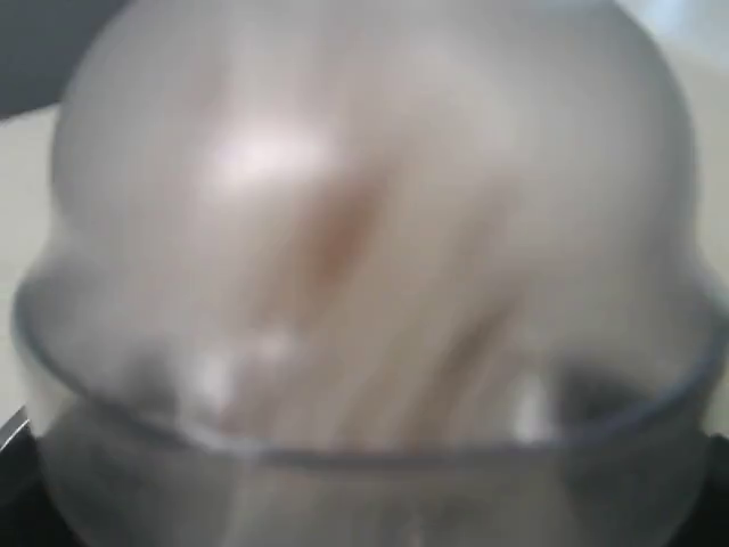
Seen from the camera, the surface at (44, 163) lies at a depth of 49.4 centimetres.
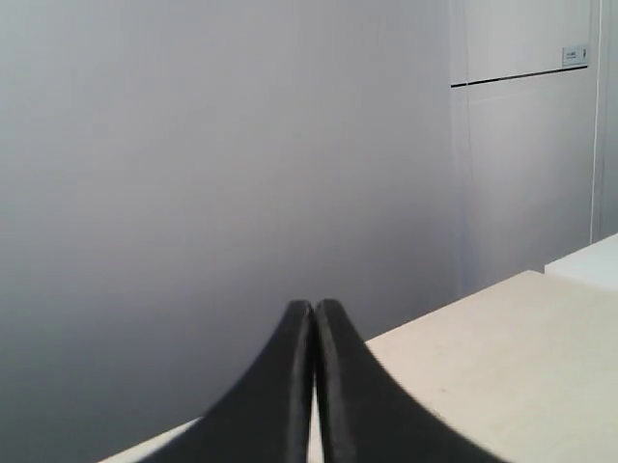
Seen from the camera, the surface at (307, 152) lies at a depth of 106.2 centimetres.
